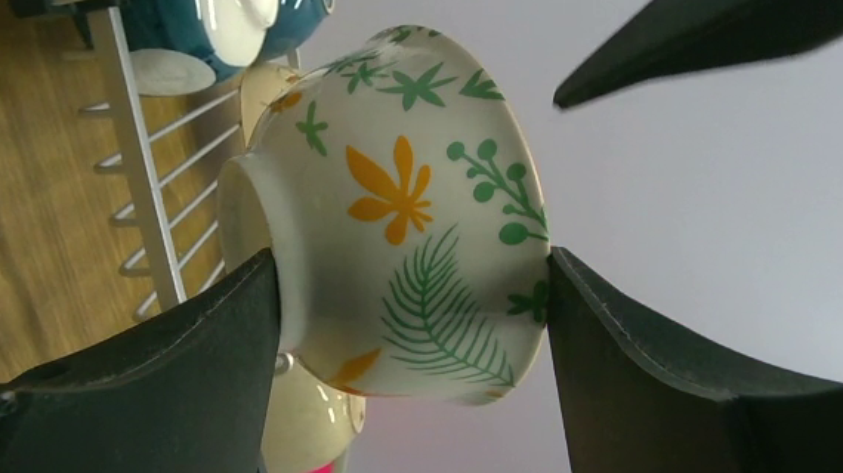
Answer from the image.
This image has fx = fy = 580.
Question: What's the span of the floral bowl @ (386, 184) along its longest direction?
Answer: Probably 9.7 cm.

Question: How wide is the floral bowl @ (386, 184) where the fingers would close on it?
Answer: Probably around 6.7 cm.

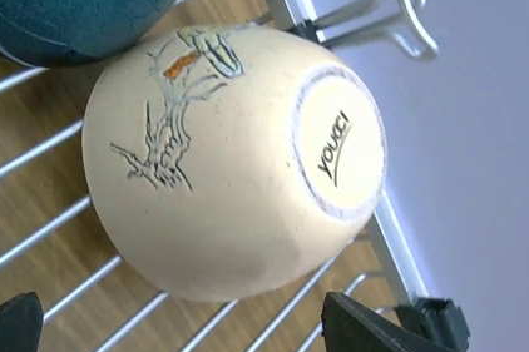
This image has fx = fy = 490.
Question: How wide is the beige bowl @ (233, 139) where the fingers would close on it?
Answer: Probably around 10.2 cm.

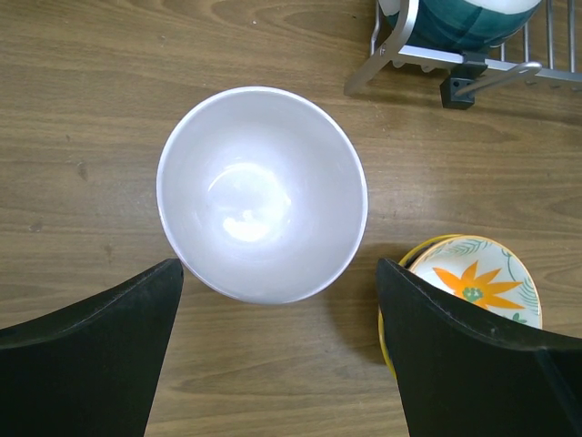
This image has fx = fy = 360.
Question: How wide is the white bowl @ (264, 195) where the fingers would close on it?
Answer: Probably around 11.4 cm.

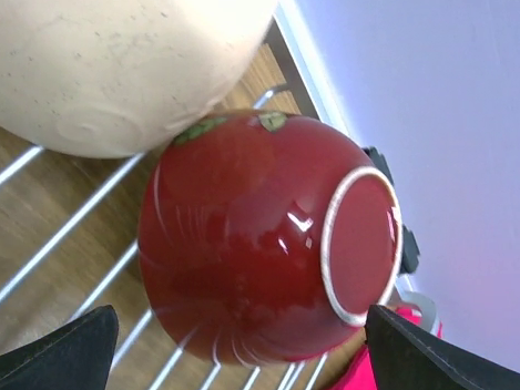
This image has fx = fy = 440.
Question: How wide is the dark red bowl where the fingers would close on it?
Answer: Probably around 10.4 cm.

